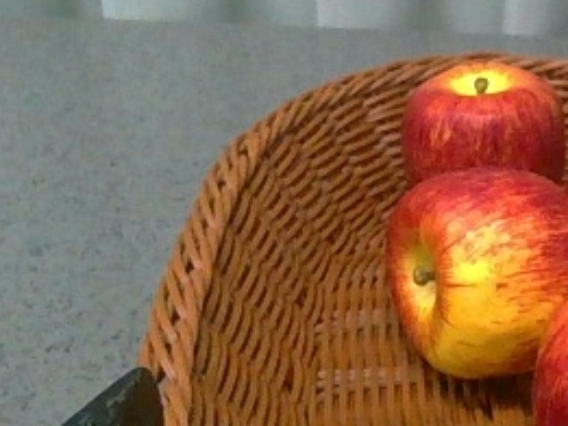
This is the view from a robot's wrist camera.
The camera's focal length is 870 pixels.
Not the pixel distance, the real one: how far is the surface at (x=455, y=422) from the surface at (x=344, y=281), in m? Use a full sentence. The segment joining the surface at (x=455, y=422) and the surface at (x=344, y=281) has a length of 0.087m.
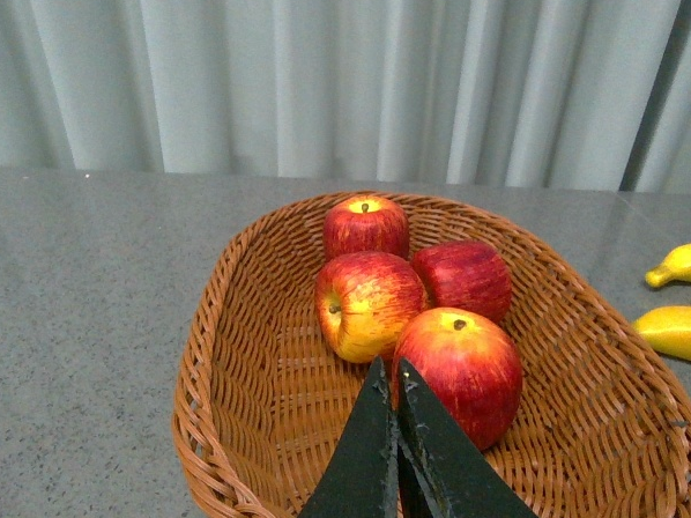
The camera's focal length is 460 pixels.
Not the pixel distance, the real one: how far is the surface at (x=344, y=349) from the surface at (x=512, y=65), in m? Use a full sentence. The segment joining the surface at (x=344, y=349) and the surface at (x=512, y=65) has a length of 0.505m.
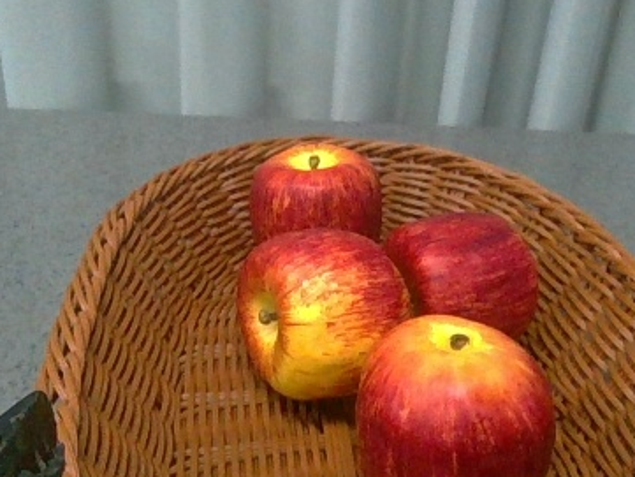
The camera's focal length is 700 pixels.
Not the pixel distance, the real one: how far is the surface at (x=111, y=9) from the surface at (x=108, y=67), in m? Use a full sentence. The segment joining the surface at (x=111, y=9) and the surface at (x=108, y=67) has a length of 0.054m.
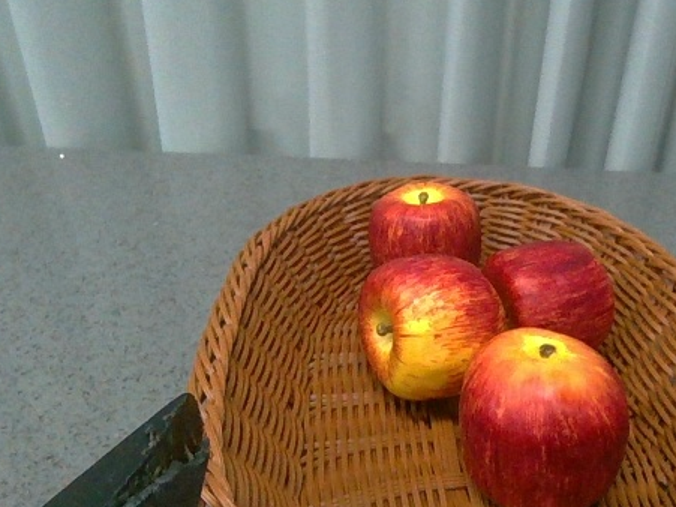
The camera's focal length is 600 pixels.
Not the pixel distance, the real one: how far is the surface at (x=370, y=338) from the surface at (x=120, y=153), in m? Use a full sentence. The segment joining the surface at (x=370, y=338) and the surface at (x=120, y=153) has a length of 0.487m.
